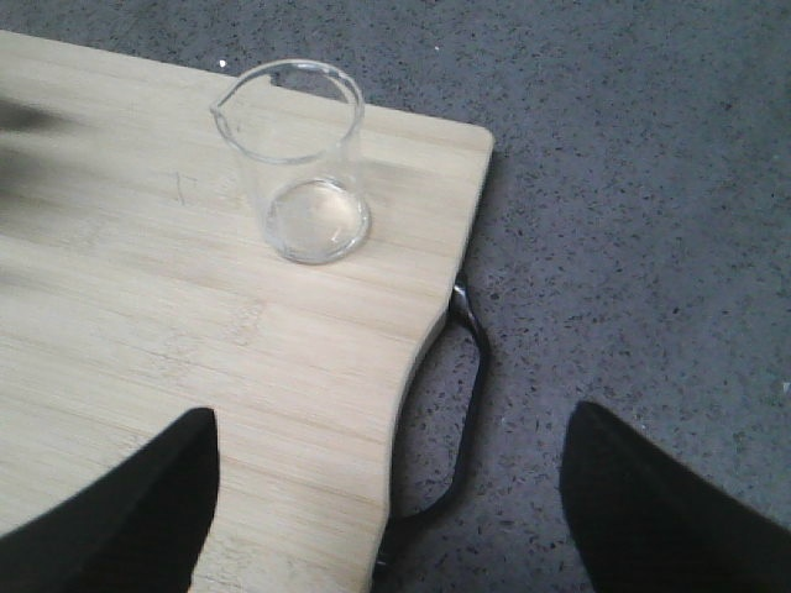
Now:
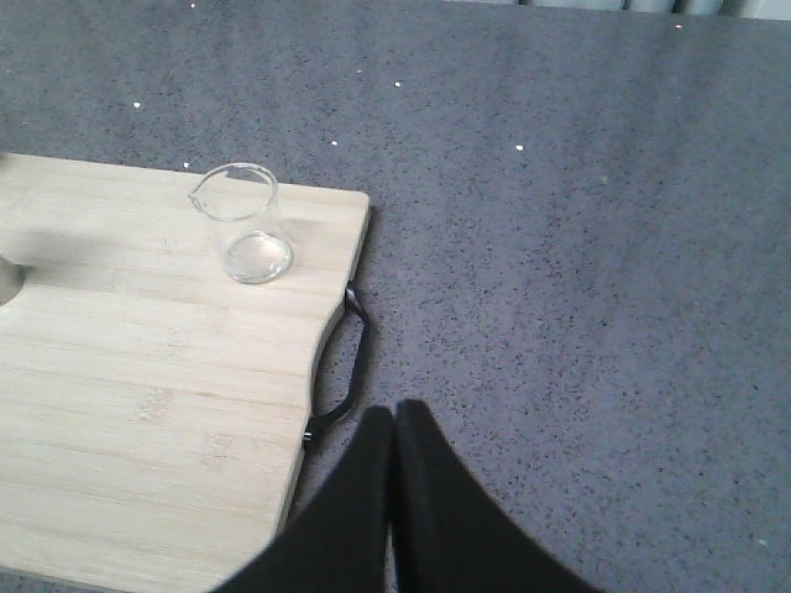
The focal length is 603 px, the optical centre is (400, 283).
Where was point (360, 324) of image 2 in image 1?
[470, 345]
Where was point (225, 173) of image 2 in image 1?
[273, 77]
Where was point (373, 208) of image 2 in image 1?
[495, 153]
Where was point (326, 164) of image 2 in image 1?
[424, 79]
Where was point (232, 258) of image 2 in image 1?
[278, 219]
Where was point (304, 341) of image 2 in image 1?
[384, 376]
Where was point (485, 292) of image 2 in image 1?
[674, 311]
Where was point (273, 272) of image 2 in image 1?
[340, 248]
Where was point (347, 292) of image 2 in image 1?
[456, 292]
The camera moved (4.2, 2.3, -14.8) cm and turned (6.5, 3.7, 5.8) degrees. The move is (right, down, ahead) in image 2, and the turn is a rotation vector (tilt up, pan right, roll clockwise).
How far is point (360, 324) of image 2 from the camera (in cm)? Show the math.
Match in image 1: (470, 345)
Lens distortion: small
With the camera's turn undone = (470, 345) rotated by (-6.5, -3.7, -5.8) degrees = (441, 409)
Shift in y = 409 - 324 = 85 px
Pixels from centre = 409 - 283 = 126 px
Depth = (focal length * move down - pixels from centre * move ahead) / shift = (603 * 2.3 - 126 * (-14.8)) / 85 = (1386.9 - (-1864.8)) / 85 = 3251.7 / 85 = 38.3 cm
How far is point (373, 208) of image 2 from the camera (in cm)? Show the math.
Match in image 1: (495, 153)
Lens distortion: small
With the camera's turn undone = (495, 153) rotated by (-6.5, -3.7, -5.8) degrees = (444, 217)
Shift in x = 444 - 373 = 71 px
Pixels from centre = 444 - 400 = 44 px
Depth = (focal length * move right - pixels from centre * move ahead) / shift = (603 * 4.2 - 44 * (-14.8)) / 71 = (2532.6 - (-651.2)) / 71 = 3183.8 / 71 = 44.8 cm
